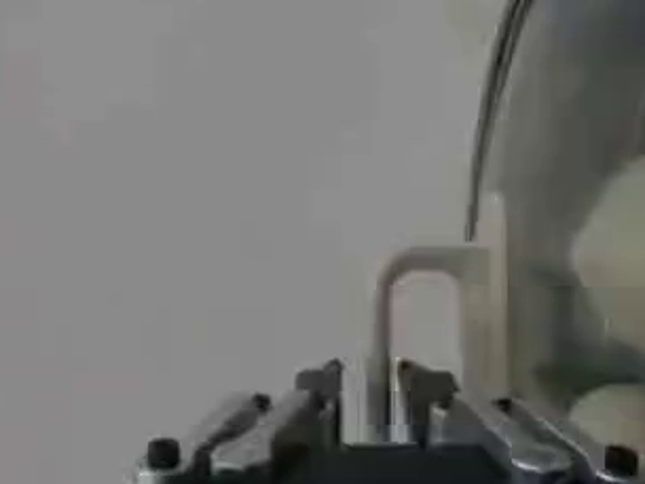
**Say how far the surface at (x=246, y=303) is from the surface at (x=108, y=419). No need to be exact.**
14 centimetres

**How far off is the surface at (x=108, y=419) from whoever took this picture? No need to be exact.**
56 centimetres

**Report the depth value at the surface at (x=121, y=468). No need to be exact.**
55 centimetres

